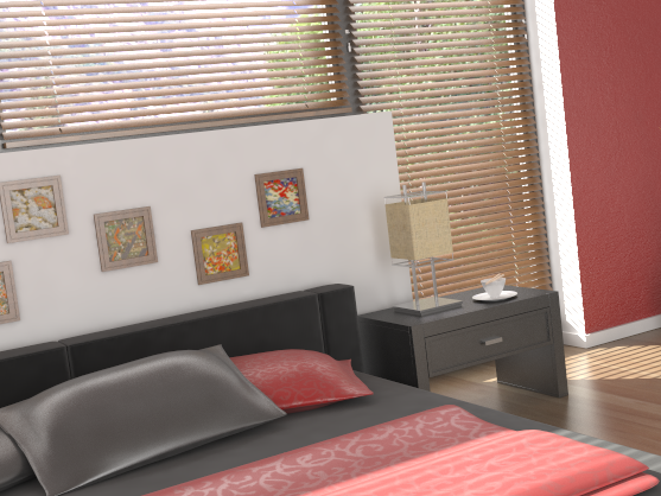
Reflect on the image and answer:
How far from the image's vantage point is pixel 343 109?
4411 millimetres

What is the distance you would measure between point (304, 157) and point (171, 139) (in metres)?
0.53

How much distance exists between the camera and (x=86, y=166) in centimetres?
364

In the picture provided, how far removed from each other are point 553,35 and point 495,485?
300cm

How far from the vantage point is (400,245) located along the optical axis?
4.02 meters

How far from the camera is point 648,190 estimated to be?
507cm

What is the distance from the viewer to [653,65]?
5051 mm

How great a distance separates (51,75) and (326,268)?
124cm

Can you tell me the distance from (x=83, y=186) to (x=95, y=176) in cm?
5

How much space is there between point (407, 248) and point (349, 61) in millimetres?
959

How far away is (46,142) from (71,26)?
455mm

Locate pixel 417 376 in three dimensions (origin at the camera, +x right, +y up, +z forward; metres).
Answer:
(0.31, -0.47, 3.80)

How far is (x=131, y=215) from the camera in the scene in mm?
3716

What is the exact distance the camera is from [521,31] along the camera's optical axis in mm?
4877

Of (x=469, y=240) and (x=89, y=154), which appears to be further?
(x=469, y=240)

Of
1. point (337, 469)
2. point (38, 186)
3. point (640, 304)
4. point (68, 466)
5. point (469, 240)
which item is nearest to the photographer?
point (337, 469)

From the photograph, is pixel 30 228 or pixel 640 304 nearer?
pixel 30 228

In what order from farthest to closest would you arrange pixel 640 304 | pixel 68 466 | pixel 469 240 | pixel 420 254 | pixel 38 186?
pixel 640 304
pixel 469 240
pixel 420 254
pixel 38 186
pixel 68 466

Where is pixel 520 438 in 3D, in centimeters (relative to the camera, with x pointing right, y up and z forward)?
(46, -46, 255)

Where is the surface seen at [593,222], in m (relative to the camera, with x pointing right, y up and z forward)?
(1.25, 0.12, 4.90)

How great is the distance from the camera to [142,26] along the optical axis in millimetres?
4014

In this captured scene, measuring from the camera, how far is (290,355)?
11.2 feet

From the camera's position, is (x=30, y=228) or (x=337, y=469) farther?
(x=30, y=228)
